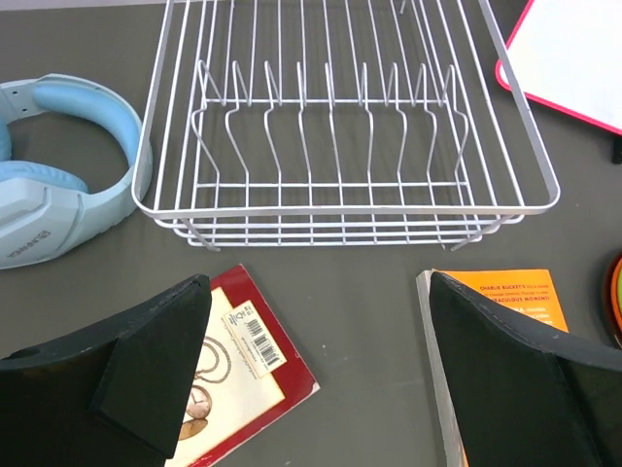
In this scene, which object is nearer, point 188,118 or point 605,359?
point 605,359

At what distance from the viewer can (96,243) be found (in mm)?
355

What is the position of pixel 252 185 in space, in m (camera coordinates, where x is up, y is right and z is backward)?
(0.050, -0.065, -0.389)

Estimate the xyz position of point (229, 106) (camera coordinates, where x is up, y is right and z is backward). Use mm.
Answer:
(146, -99, -434)

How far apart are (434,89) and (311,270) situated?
0.930 feet

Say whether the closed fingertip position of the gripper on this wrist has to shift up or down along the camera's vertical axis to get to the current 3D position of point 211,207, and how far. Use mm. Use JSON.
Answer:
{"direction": "up", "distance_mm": 45}

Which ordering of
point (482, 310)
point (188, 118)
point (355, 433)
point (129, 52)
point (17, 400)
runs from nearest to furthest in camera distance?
1. point (17, 400)
2. point (482, 310)
3. point (355, 433)
4. point (188, 118)
5. point (129, 52)

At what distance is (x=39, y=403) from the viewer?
6.1 centimetres

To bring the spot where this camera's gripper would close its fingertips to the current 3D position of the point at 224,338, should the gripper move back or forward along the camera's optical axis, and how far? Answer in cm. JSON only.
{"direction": "forward", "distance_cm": 16.3}

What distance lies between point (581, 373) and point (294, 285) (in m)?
0.298

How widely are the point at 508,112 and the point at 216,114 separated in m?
0.351

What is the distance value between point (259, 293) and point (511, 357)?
0.870ft

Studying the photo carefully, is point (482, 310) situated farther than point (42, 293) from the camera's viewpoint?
No

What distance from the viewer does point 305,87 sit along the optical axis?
44.4cm

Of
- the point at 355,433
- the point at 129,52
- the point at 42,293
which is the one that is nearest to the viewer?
the point at 355,433

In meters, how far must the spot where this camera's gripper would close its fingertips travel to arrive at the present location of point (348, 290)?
0.209

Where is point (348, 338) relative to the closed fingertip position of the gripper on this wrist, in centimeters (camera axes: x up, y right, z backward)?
(-7.2, 2.8, -18.5)

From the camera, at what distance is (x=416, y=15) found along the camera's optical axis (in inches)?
20.56

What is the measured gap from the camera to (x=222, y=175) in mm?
394

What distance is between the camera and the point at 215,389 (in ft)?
0.966

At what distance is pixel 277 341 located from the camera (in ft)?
1.029

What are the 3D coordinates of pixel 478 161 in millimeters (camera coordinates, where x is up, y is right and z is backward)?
(83, 184, -428)

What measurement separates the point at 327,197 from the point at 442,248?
127mm

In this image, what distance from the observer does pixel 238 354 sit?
0.307 m

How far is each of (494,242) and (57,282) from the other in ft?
1.370

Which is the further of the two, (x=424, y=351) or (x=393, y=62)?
(x=393, y=62)

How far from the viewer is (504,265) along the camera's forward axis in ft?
1.230
